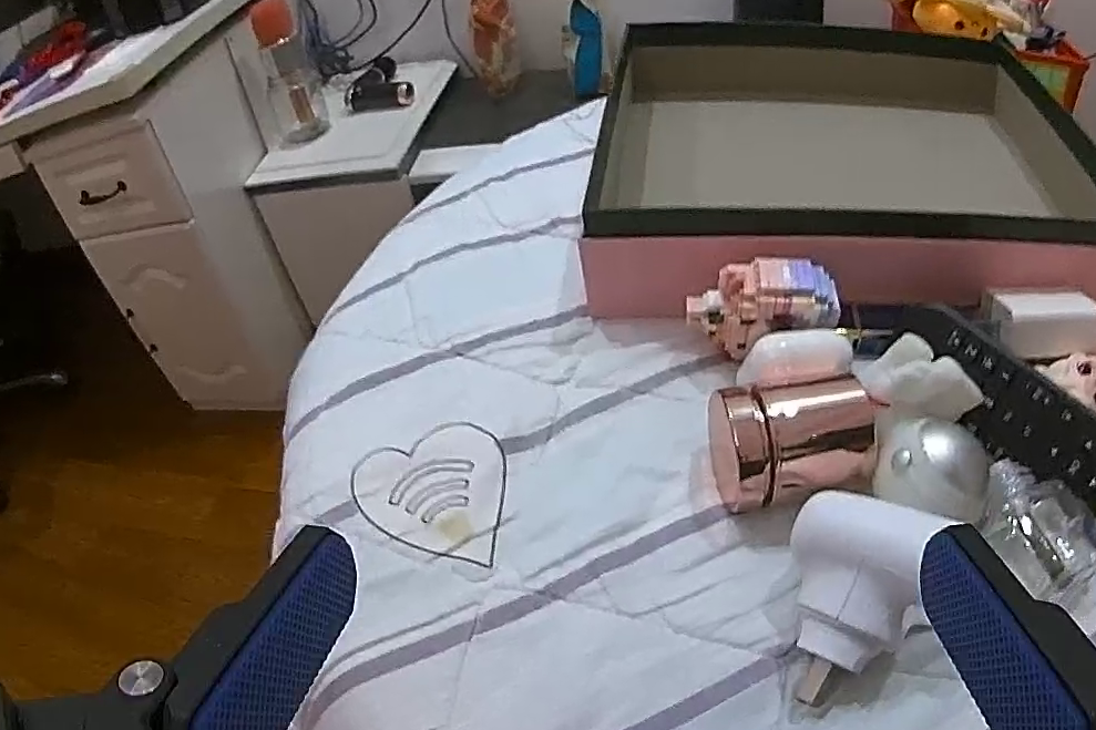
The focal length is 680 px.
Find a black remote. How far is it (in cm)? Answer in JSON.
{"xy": [1058, 438], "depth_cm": 22.9}
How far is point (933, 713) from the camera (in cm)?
18.3
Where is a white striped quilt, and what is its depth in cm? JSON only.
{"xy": [603, 669], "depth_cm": 20.6}
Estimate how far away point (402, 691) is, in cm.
20.2
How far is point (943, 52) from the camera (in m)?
0.434
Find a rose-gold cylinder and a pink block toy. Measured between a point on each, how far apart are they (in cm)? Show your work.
Rose-gold cylinder: at (786, 441), depth ≈ 22.9 cm
Pink block toy: at (770, 297), depth ≈ 26.9 cm
Difference across the image ≈ 5.2 cm
Depth difference = 26.9 - 22.9 = 4.0 cm
Distance = √(difference across the image² + depth difference²) = √(5.2² + 4.0²) = 6.6 cm
